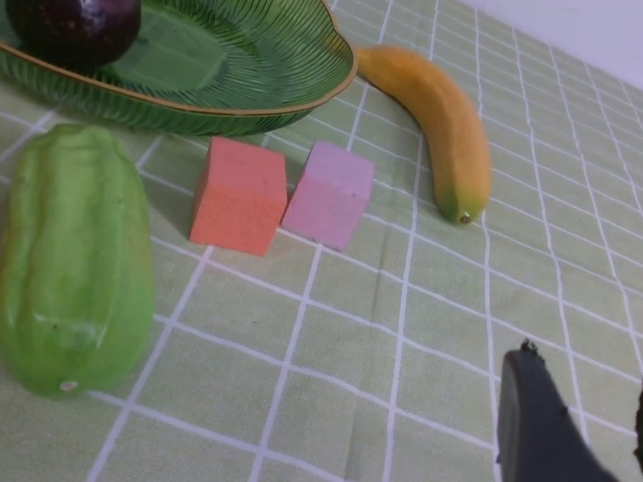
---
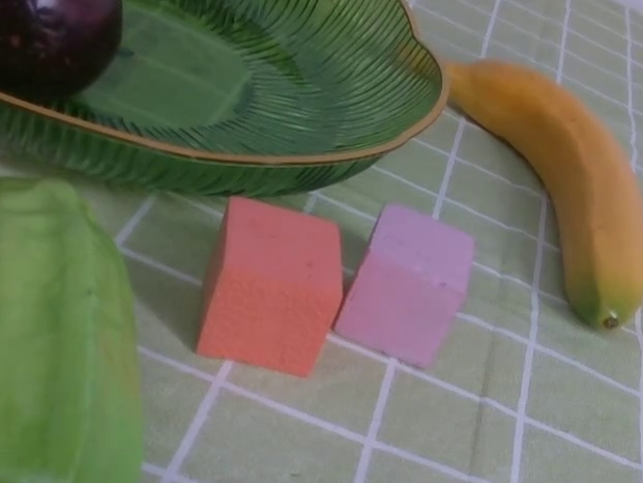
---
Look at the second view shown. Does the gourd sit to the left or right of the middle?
left

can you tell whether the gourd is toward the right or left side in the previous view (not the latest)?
left

